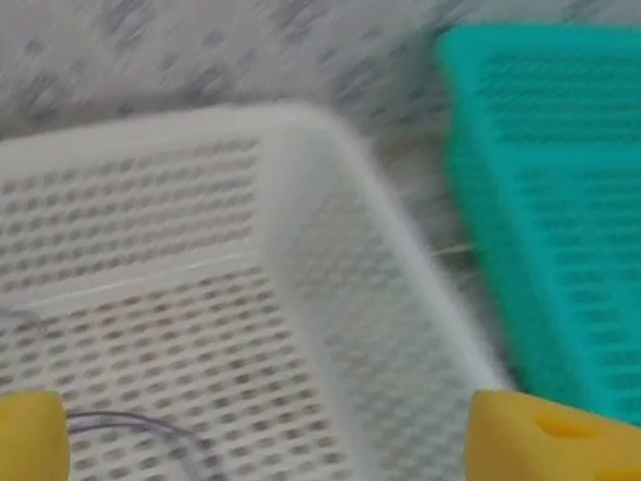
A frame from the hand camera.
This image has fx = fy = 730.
The fingertips would come level with the white basket at pixel <223, 269> after a forward move of 12.4 in.
For the fingers to line up with the white basket at pixel <223, 269>, the hand should shift 1.0 in to the left.
